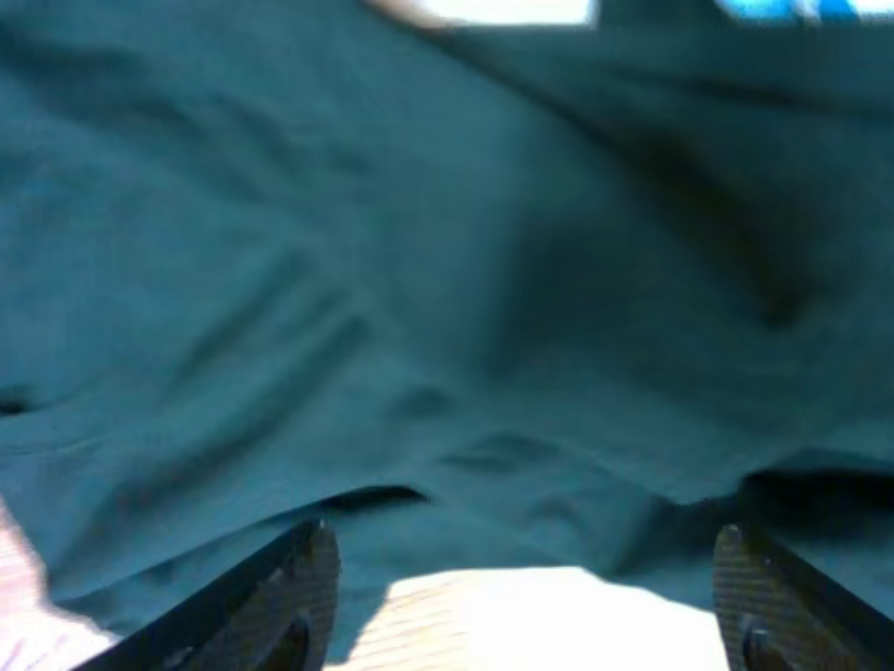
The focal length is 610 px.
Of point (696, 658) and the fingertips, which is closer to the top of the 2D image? The fingertips are nearer the top of the 2D image than point (696, 658).
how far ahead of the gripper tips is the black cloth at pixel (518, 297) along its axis Estimated 5.0 in.
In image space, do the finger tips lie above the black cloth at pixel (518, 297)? No.
